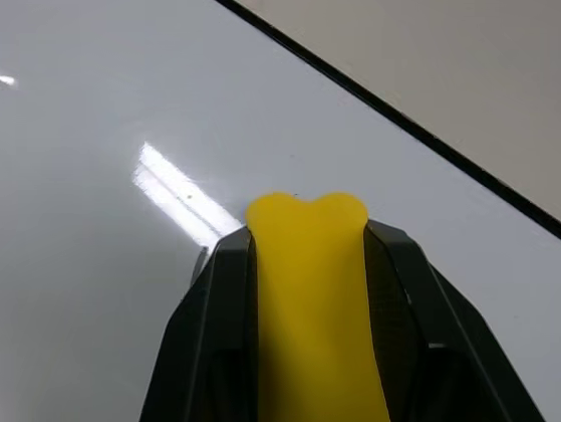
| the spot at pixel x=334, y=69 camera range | 14 centimeters |
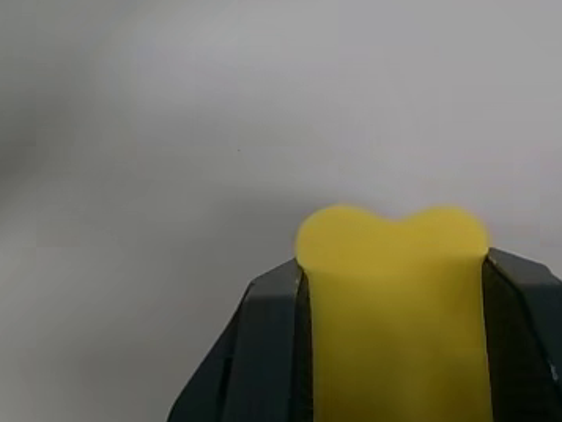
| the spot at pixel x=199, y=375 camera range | 7 centimeters |
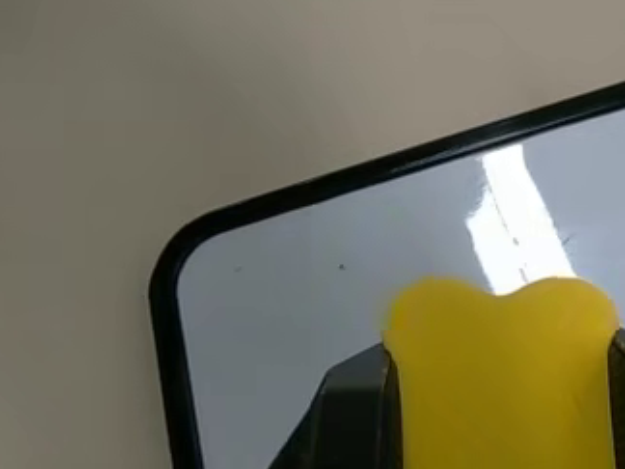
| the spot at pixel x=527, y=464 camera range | 8 centimeters |
